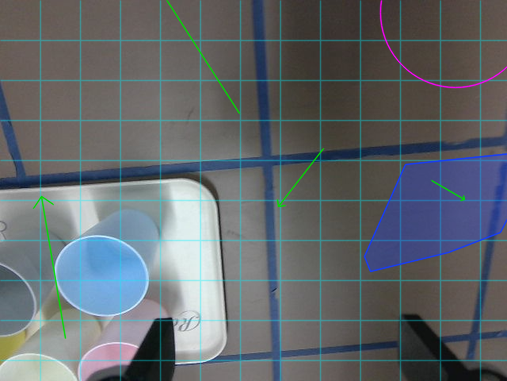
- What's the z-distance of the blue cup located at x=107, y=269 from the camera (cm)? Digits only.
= 36.0
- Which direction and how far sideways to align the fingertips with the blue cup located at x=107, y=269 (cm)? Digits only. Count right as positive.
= -15.8
